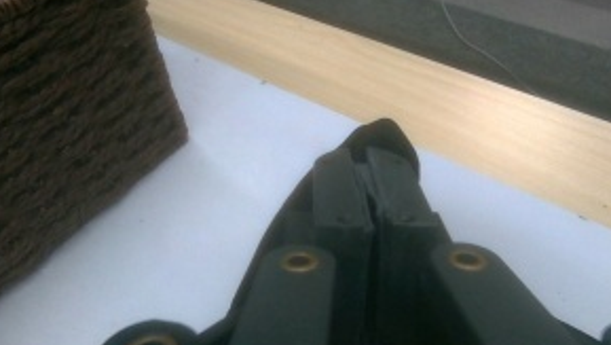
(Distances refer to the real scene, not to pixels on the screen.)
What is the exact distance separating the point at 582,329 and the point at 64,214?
240mm

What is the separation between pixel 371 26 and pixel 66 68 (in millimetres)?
1323

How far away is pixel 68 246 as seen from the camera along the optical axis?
237 millimetres

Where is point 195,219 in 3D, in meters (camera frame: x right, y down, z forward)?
(-0.057, 0.024, 0.242)

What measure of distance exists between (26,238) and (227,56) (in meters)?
0.195

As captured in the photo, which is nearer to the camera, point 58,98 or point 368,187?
point 368,187

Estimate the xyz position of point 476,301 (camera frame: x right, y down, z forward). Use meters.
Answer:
(0.023, 0.017, 0.061)

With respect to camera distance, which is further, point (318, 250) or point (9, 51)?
point (9, 51)

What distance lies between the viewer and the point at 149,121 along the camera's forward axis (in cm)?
24.2

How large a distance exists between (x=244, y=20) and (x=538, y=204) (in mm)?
268

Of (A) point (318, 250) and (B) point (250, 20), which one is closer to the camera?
(A) point (318, 250)

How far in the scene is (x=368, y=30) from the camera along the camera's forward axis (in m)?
1.396

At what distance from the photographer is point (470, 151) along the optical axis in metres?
0.279

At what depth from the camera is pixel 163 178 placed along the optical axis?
0.259m

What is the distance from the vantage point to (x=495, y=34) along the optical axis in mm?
1344

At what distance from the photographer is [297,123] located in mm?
278

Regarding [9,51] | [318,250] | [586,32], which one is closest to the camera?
[318,250]

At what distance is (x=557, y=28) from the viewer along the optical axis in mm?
1342

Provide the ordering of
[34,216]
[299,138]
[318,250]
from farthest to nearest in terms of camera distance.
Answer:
1. [299,138]
2. [34,216]
3. [318,250]

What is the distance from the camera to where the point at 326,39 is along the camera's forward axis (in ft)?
1.177

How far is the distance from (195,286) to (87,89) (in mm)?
102

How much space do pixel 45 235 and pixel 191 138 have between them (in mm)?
93

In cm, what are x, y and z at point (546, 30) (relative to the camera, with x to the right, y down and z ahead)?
(72.0, -42.3, 133.6)
